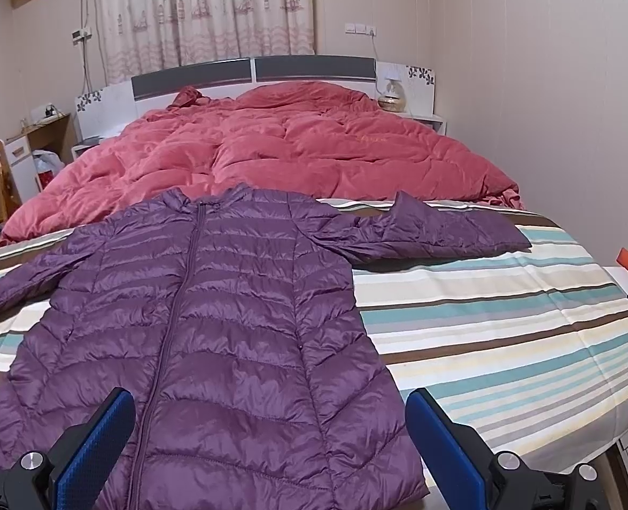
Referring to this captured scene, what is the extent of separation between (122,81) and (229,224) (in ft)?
8.141

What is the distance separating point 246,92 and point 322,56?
0.689 meters

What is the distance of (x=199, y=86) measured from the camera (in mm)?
2233

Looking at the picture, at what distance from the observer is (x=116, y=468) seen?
0.181 metres

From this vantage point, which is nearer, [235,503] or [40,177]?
[235,503]

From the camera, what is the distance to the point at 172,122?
1559mm

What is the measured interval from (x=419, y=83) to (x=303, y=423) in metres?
2.973

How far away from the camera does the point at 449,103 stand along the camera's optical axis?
7.958 feet

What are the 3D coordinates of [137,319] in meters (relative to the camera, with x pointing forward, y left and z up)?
(0.329, 0.198, -0.069)

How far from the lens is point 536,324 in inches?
14.79

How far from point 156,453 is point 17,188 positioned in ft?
7.700

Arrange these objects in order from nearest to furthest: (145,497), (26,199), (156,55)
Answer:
1. (145,497)
2. (26,199)
3. (156,55)

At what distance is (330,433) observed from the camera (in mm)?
228

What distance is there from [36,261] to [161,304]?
1.136 feet

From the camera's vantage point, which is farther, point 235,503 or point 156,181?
point 156,181

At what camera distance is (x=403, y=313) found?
0.388 meters

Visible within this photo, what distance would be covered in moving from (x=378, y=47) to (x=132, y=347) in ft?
9.704

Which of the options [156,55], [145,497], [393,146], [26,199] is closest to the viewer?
[145,497]

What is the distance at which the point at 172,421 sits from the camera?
0.220m

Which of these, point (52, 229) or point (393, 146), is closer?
point (52, 229)

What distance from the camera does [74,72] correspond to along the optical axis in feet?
6.343

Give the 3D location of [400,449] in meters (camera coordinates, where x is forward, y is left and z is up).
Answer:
(0.216, -0.072, -0.146)

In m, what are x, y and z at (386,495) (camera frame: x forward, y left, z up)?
(0.185, -0.058, -0.167)
